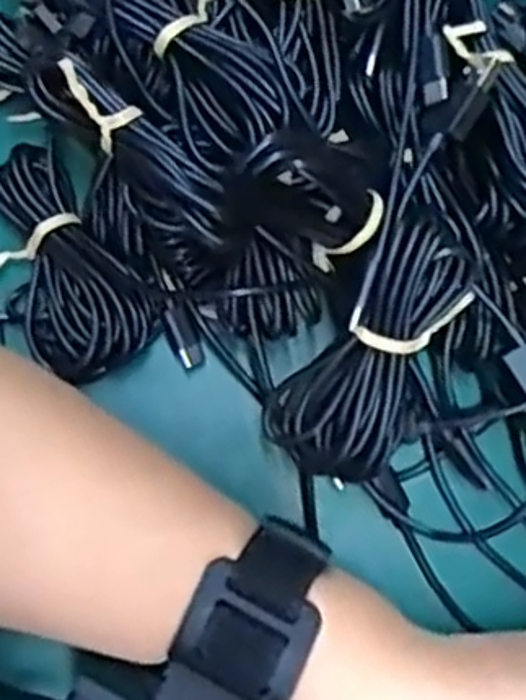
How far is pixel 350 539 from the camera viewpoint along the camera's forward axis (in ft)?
1.228

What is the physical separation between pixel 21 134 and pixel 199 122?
89 mm

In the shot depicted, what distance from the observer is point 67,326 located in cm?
35.8

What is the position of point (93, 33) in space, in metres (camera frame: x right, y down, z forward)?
(-0.059, -0.110, 0.335)

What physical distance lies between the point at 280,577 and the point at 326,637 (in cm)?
2.0

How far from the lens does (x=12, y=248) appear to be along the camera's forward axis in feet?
1.197

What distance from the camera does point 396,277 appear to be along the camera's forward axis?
0.323 m

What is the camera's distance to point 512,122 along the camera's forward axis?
0.325 meters

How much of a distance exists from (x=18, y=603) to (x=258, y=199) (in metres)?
0.143

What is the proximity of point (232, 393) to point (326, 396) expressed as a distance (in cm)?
5.1

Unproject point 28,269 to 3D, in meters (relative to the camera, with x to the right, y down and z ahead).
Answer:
(-0.087, -0.030, 0.367)

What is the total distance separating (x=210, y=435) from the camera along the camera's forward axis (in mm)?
382

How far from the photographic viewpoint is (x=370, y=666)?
0.301 m

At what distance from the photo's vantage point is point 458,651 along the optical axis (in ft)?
1.037

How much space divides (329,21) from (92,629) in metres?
0.208

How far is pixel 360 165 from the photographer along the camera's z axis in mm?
328

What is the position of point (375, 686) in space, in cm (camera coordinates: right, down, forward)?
(2.9, 8.9, 29.9)
